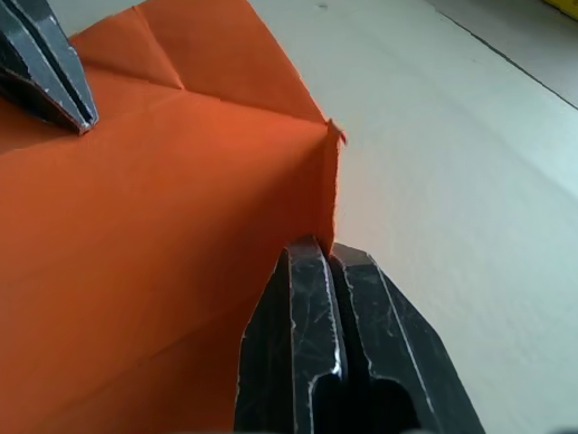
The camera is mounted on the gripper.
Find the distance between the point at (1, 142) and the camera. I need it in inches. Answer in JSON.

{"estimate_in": 4.9}

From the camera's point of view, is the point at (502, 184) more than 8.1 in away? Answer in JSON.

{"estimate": false}

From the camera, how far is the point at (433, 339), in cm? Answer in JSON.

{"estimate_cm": 6.6}

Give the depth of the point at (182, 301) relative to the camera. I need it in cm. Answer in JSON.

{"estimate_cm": 10.6}

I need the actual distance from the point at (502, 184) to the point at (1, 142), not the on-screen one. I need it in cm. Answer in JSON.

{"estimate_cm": 16.4}

